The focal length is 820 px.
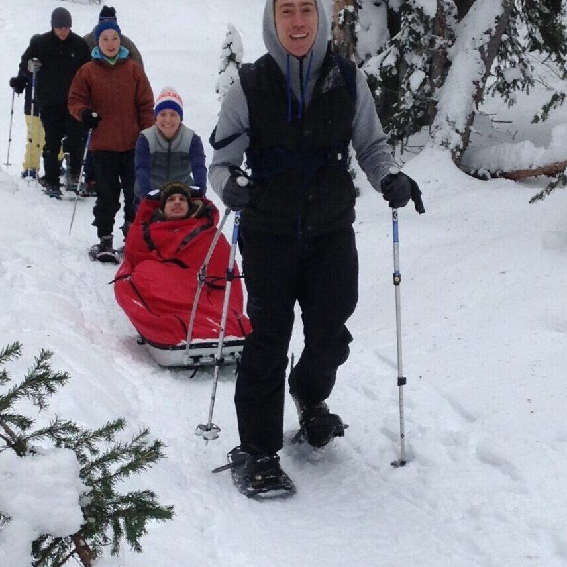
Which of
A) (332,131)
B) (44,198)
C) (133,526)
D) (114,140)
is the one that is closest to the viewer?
(133,526)

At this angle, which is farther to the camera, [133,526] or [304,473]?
[304,473]

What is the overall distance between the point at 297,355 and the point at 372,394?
0.85 m

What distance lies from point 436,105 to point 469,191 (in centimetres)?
127

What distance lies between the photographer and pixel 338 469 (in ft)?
14.8

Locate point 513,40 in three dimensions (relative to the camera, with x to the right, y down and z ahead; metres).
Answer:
(2.43, -2.59, 8.84)

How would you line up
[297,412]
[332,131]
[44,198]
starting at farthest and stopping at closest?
1. [44,198]
2. [297,412]
3. [332,131]

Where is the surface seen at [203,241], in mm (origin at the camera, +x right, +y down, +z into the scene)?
(-620, -327, 6347)

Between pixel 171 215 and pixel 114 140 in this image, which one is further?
pixel 114 140

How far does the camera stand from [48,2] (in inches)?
859

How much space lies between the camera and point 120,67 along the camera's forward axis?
25.9 ft

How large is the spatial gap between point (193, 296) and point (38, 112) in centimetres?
558

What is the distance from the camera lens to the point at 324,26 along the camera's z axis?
12.8 ft

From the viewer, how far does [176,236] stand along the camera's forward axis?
249 inches

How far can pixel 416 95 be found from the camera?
9.17m

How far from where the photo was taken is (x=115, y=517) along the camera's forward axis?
7.24 feet

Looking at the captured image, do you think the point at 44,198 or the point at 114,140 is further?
the point at 44,198

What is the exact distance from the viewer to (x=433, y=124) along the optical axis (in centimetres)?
905

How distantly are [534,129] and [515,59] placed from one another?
2167 millimetres

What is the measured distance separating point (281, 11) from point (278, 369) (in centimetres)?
175

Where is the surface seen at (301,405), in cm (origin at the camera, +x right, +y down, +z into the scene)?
(10, 67, 463)

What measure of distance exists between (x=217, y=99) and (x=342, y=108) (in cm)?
1090

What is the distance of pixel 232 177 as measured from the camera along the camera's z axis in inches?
152
